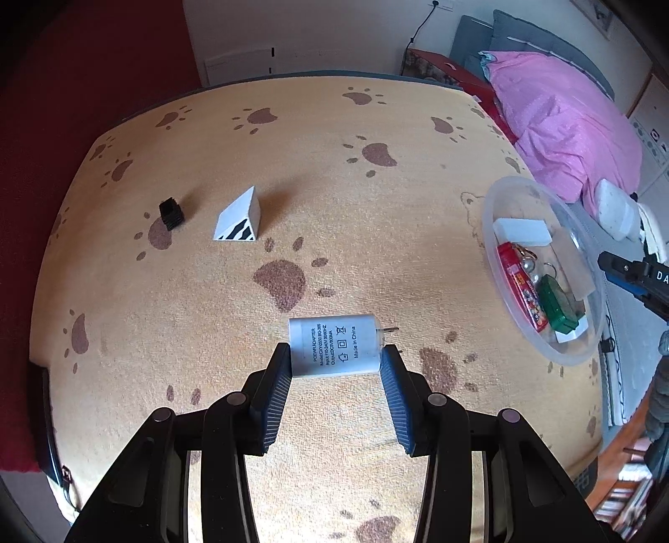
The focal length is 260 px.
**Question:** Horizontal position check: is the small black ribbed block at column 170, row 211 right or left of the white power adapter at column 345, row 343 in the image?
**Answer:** Left

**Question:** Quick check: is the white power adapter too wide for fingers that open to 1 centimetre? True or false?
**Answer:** True

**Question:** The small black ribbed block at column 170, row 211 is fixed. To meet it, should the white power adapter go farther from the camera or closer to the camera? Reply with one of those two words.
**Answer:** Farther

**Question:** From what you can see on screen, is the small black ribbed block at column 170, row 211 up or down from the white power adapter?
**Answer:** Up

